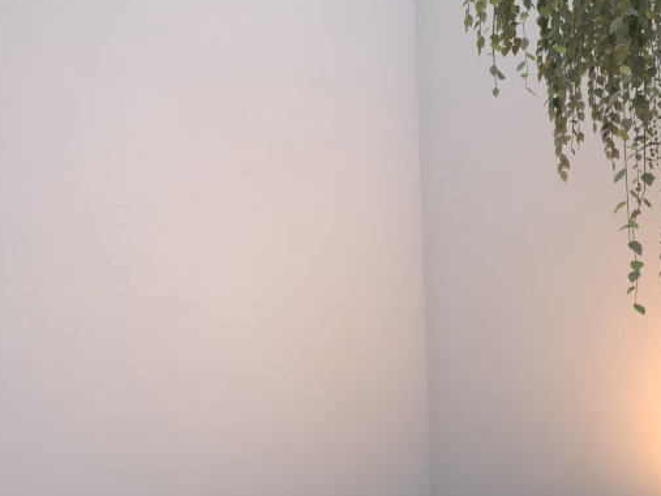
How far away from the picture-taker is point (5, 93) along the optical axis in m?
3.68

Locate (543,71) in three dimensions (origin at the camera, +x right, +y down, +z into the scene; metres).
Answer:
(0.42, -0.38, 2.35)

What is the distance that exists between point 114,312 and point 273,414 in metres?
0.66

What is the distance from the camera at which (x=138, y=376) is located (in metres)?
3.82

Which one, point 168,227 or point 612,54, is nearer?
point 612,54

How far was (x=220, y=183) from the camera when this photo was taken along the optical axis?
4.10 metres

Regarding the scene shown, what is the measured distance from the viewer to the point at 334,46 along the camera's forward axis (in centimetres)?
449

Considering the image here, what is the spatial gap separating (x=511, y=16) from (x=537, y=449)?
84.2 inches

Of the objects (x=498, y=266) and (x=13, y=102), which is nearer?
(x=13, y=102)

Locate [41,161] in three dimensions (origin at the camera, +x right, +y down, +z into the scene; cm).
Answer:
(-80, -24, 372)

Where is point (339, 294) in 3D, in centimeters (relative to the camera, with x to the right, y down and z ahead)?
(3, 17, 437)

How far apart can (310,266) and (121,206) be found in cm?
73

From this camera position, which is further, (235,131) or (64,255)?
(235,131)

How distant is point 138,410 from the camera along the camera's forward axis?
3.80 meters

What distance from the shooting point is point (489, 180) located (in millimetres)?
4413

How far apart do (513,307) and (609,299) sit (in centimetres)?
46

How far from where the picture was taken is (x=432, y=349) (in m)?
4.59

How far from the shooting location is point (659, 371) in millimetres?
3738

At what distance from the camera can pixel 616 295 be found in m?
3.90

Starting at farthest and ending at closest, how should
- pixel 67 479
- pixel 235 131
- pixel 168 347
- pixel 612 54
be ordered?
1. pixel 235 131
2. pixel 168 347
3. pixel 67 479
4. pixel 612 54

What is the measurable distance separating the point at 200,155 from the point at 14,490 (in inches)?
47.5

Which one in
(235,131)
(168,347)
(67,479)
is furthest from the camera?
(235,131)

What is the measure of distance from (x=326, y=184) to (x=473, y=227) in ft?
1.89
